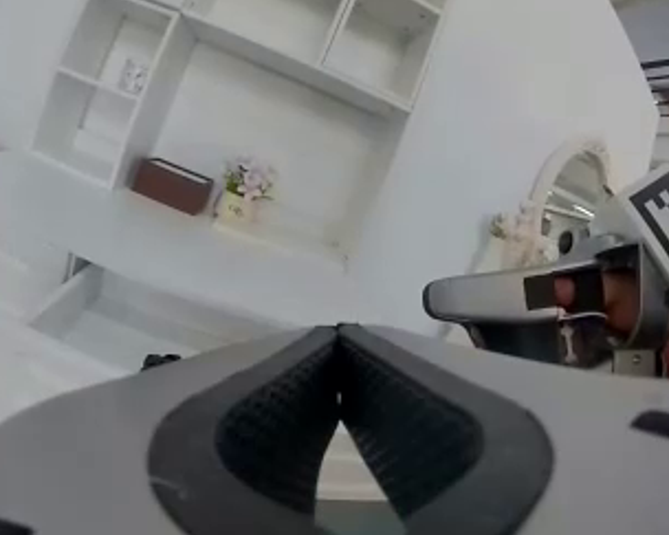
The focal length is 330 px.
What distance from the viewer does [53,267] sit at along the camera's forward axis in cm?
47.7

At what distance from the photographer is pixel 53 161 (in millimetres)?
704

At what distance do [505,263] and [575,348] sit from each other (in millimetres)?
1223

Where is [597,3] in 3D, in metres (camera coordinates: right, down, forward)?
(1.401, -1.216, 1.067)

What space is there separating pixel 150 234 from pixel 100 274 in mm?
140

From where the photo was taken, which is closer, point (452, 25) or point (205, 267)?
point (205, 267)

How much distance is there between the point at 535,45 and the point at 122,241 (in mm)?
1641

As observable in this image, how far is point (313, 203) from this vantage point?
1129 millimetres

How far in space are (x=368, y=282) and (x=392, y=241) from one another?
182 millimetres

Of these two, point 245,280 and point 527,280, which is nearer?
point 527,280

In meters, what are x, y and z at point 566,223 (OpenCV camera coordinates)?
(1.105, -0.145, 1.418)

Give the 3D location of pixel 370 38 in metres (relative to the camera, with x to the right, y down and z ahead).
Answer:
(0.132, -0.766, 0.939)

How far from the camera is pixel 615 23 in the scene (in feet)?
3.700

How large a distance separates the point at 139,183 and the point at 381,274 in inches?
34.90

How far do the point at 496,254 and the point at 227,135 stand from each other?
3.695ft

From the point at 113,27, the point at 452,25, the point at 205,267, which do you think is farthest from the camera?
the point at 452,25

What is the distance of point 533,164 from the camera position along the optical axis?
1275mm

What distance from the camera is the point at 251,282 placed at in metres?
0.690

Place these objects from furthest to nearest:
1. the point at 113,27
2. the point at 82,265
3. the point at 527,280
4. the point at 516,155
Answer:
1. the point at 516,155
2. the point at 113,27
3. the point at 82,265
4. the point at 527,280

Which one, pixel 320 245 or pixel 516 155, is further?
pixel 516 155

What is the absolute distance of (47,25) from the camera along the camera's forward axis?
0.704 m

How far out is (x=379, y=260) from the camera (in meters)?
1.262

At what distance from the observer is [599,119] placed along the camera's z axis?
129.1cm
